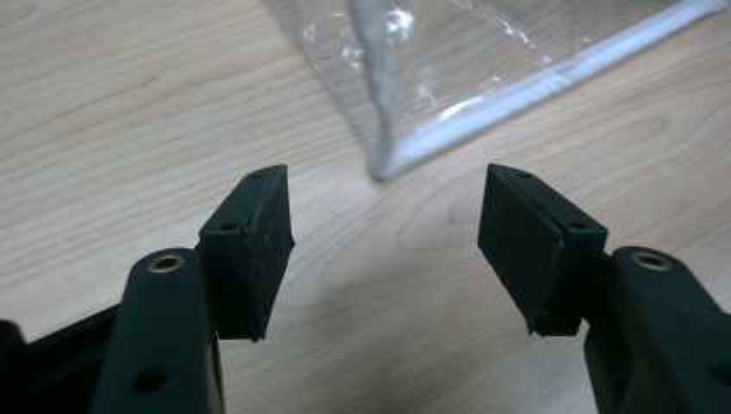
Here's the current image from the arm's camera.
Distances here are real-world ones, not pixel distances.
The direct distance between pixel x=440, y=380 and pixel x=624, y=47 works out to 17.6 cm.
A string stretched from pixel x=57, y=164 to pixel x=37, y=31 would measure 9.6 cm.
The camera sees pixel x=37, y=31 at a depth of 19.0 cm.
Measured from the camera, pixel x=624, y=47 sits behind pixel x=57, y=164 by 2.9 cm.
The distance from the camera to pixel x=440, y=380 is 10.7 cm.
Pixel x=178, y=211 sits 13.7 cm from the camera.
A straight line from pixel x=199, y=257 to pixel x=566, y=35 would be 19.6 cm long.
